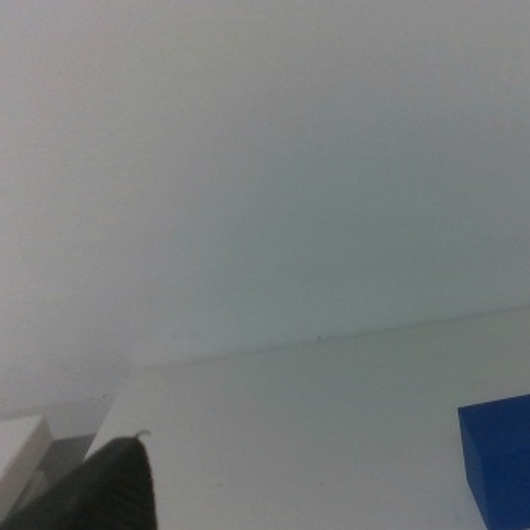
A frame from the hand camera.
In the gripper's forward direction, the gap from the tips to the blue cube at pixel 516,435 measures 23.2 centimetres.
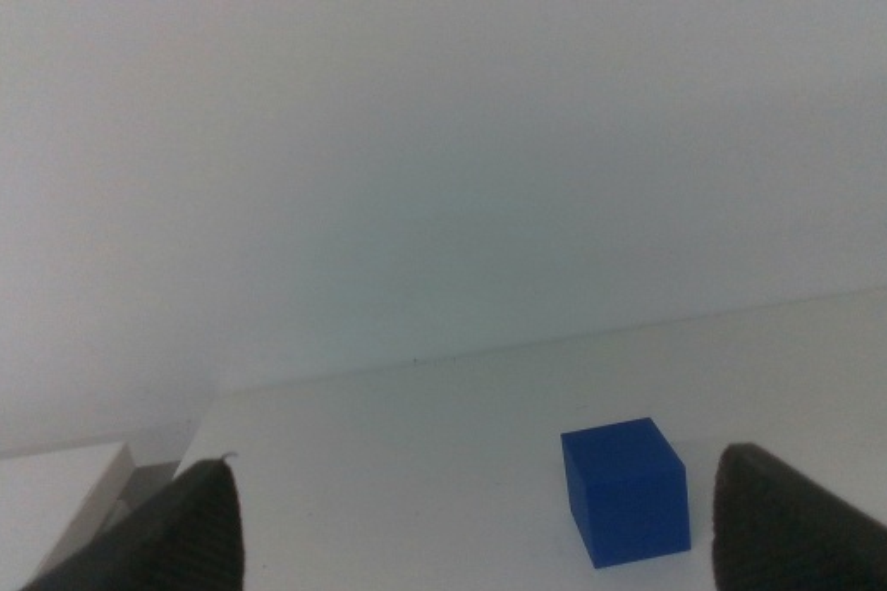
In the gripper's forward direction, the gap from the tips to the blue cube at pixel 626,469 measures 22.5 centimetres.
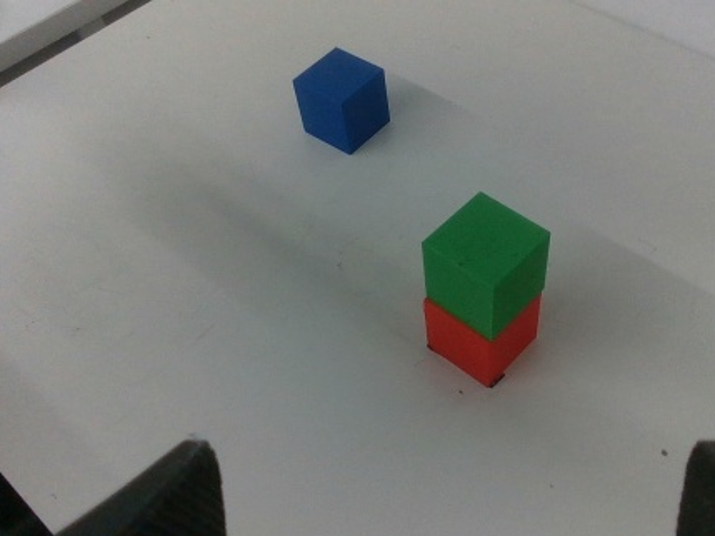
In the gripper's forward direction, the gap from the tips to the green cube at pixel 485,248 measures 28.2 centimetres.
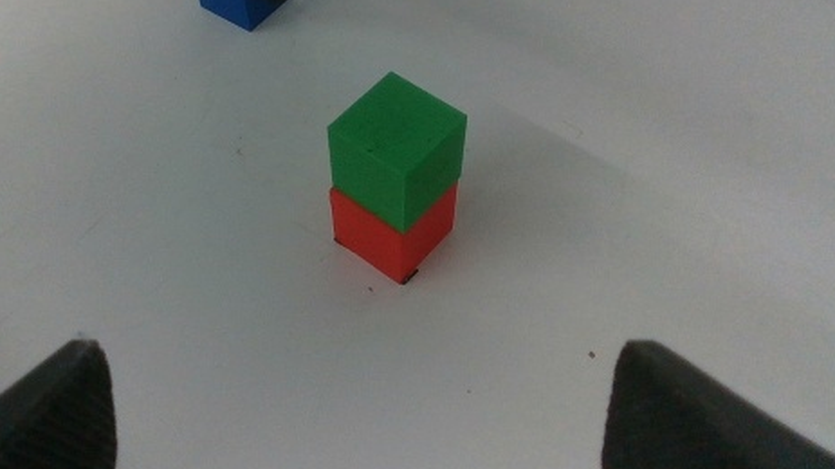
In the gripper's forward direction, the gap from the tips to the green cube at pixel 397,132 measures 28.1 centimetres.
